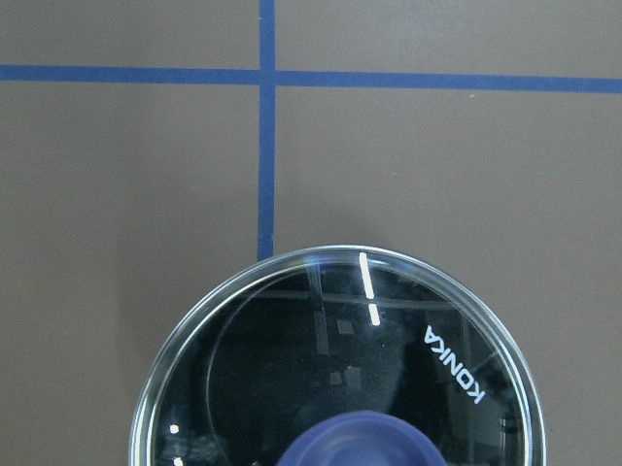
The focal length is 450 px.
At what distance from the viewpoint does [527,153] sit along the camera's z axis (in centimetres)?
29.8

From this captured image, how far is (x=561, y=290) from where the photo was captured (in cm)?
29.5

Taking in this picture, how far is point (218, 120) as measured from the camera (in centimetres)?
28.9

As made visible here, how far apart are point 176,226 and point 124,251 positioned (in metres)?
0.035

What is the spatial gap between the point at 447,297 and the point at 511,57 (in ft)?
0.585

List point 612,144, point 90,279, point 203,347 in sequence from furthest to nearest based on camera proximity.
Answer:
point 612,144 > point 90,279 > point 203,347

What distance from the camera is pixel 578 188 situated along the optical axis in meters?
0.298

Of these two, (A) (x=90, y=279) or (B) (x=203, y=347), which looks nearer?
(B) (x=203, y=347)

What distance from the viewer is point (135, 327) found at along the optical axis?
11.01 inches

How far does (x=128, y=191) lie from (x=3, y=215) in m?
0.078

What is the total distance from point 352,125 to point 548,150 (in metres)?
0.132

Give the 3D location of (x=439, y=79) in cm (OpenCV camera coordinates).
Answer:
(8.5, -10.3, 29.8)

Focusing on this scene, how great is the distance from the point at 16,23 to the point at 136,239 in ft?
0.520

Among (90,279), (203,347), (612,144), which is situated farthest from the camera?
(612,144)

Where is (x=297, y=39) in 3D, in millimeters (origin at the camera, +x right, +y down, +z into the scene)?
(-9, -128, 294)

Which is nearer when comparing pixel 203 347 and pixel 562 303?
pixel 203 347

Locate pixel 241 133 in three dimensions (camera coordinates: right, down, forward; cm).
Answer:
(-4.5, -6.5, 28.9)

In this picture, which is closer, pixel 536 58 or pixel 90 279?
pixel 90 279

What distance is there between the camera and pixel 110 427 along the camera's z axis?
0.276 m

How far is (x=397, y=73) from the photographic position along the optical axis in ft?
0.973

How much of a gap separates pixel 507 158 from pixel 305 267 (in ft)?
0.539

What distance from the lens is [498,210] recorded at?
0.969 ft

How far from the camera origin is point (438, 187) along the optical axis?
29.4cm
